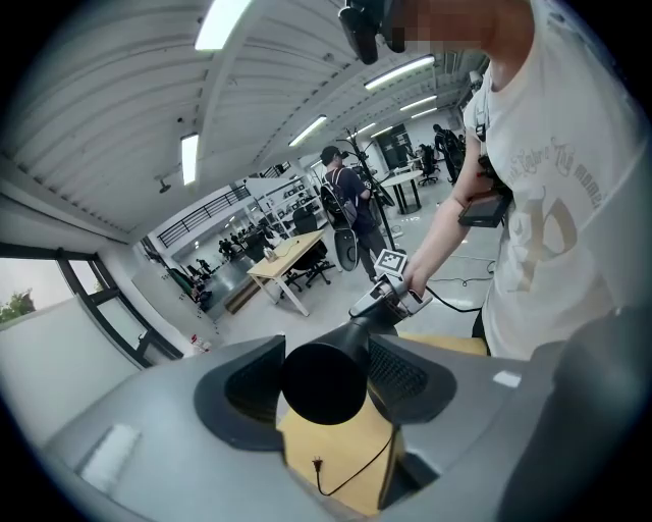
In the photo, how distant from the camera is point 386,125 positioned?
4.055 meters

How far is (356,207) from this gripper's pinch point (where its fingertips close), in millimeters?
1510

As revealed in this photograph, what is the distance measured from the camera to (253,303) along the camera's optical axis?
10.107 ft

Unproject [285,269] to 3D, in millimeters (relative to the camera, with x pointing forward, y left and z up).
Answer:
(1758, 459, -99)

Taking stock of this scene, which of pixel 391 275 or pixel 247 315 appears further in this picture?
pixel 247 315

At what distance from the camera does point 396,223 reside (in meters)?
2.999

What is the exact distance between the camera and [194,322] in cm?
199.0

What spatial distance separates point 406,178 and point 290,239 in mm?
2573

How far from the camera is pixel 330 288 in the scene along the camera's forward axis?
2298 millimetres

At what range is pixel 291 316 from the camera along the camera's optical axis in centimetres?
216.3

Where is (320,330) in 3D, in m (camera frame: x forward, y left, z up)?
(1.711, 0.055, -0.817)

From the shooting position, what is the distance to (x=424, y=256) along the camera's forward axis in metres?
0.336

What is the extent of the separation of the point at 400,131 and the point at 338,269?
17.655 ft

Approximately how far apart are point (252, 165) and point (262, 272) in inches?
136.17

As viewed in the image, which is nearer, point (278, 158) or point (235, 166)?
point (235, 166)

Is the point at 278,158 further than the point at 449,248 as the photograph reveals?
Yes

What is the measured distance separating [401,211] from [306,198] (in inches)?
112.81

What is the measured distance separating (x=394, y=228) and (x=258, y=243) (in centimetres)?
256.0

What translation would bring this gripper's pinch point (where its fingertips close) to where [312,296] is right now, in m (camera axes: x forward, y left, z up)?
(2.228, 0.207, -0.488)

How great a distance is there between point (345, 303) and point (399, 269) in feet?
5.420

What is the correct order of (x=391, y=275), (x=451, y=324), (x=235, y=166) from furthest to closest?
(x=235, y=166), (x=451, y=324), (x=391, y=275)

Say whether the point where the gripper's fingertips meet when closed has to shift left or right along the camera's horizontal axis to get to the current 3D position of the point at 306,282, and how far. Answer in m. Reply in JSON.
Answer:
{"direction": "left", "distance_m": 0.327}

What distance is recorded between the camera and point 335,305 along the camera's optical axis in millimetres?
1948

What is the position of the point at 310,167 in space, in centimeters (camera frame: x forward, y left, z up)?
(480.9, 51.2, 322.4)

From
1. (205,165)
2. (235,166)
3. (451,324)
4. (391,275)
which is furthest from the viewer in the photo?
(235,166)

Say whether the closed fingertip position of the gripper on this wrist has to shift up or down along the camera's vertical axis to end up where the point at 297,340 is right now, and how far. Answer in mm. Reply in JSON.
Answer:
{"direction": "down", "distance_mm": 908}

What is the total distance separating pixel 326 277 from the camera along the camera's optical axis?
2571 mm
